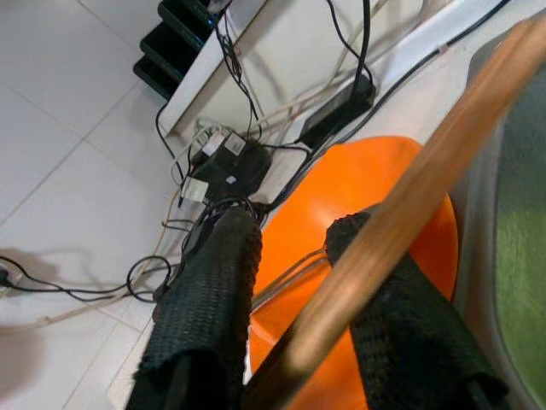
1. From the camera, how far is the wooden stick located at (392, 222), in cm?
About 7.2cm from the camera.
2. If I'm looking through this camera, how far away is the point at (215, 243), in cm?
The point at (215, 243) sits about 7.9cm away.
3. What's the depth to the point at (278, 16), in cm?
The point at (278, 16) sits about 49.9cm away.
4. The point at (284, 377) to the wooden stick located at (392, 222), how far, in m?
About 0.039m.
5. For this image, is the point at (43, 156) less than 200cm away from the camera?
yes
